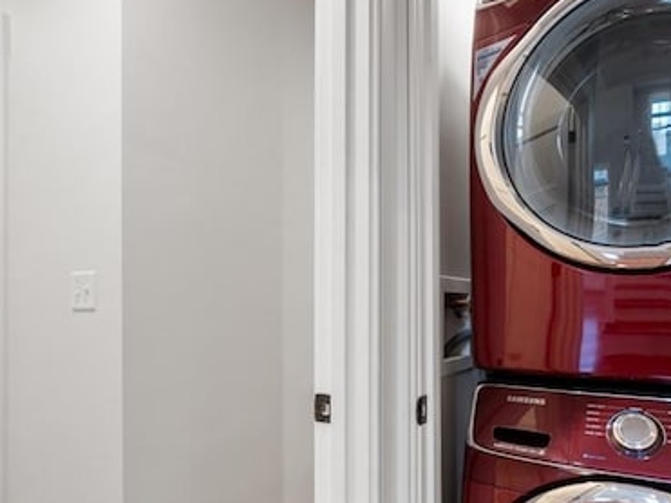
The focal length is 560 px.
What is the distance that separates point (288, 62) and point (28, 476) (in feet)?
5.79

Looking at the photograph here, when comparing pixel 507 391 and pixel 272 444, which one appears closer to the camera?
pixel 507 391

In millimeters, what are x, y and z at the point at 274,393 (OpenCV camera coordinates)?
(-235, 549, 2121)

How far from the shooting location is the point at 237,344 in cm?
198

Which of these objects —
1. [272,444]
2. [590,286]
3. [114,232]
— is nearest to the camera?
[590,286]

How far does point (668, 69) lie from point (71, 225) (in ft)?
5.20

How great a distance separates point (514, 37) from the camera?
1171 millimetres

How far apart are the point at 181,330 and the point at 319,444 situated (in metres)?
0.89

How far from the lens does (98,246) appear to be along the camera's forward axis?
1652 millimetres

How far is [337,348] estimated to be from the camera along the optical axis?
39.6 inches

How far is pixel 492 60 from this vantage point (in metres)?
1.19

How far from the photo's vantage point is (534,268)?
3.58ft

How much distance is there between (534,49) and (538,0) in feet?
0.32

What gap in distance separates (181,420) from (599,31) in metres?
1.52

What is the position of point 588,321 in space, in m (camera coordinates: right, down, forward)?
(0.47, 0.13, 1.03)

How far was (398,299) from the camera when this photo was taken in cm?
107

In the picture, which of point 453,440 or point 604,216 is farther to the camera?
point 453,440

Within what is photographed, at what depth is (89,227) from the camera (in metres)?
1.68

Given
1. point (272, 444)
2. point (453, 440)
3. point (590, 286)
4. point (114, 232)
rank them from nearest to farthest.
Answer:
1. point (590, 286)
2. point (453, 440)
3. point (114, 232)
4. point (272, 444)

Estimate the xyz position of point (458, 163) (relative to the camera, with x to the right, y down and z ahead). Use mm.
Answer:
(317, -221, 1461)

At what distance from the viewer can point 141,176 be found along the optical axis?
5.52 feet

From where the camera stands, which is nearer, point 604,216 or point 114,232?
point 604,216

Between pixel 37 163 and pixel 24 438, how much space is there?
885 mm
